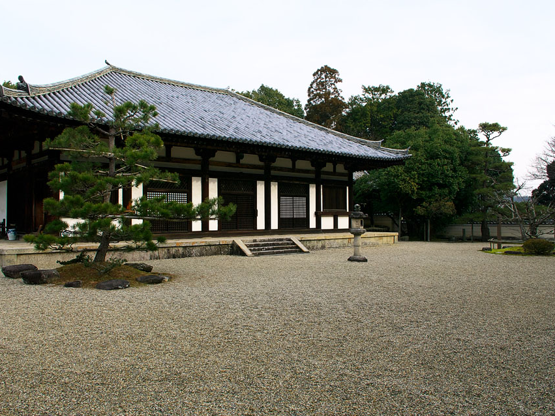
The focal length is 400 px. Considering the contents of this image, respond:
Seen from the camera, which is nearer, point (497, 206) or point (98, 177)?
point (98, 177)

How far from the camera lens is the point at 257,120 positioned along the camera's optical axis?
15737 millimetres

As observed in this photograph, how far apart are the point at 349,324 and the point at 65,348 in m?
2.77

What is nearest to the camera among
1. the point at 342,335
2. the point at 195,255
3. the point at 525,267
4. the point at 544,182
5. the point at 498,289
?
the point at 342,335

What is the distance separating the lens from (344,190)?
644 inches

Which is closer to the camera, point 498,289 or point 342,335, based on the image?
point 342,335

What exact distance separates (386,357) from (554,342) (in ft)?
5.72

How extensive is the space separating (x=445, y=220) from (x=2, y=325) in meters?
21.6

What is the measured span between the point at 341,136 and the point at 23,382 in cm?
1634

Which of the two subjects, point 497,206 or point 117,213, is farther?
point 497,206

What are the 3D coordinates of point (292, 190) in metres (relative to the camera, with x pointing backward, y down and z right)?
(-14.79, -0.66, 0.55)

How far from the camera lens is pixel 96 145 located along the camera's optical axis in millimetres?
7064

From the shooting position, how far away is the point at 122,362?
3.25 metres

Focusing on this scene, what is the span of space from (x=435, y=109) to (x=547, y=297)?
101 feet

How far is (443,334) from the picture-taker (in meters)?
3.98

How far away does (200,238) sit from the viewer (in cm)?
1229

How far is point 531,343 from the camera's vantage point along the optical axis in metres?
3.74

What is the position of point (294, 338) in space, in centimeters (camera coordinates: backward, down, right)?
(-386, 125, 16)

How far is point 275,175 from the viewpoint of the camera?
14.3 meters

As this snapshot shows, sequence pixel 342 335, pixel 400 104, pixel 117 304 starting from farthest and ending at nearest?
pixel 400 104
pixel 117 304
pixel 342 335

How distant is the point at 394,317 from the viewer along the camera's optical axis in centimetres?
464

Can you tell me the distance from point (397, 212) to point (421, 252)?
10.3 meters

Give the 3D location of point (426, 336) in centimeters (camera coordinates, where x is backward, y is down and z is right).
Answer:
(-392, 125, 145)
